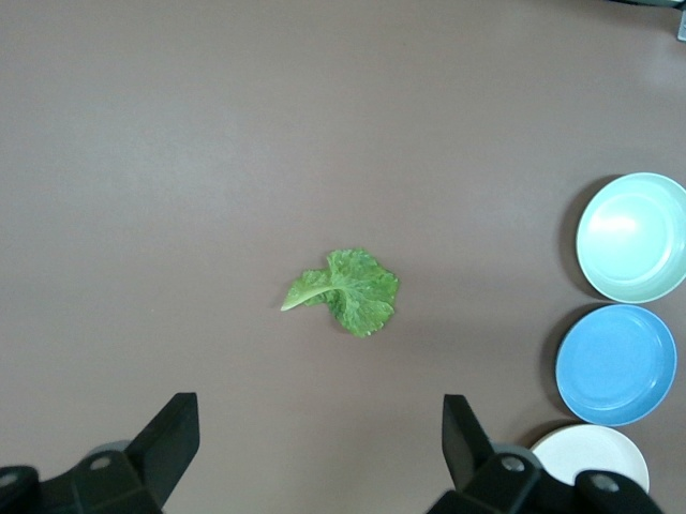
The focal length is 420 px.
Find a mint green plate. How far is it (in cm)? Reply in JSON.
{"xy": [632, 225], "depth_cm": 64.0}
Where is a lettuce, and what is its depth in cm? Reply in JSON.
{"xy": [358, 289], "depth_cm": 61.7}
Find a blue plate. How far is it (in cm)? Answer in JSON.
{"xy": [615, 369], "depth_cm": 66.8}
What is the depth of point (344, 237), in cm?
62.1
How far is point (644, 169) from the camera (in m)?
0.64
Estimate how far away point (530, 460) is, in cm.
11.1
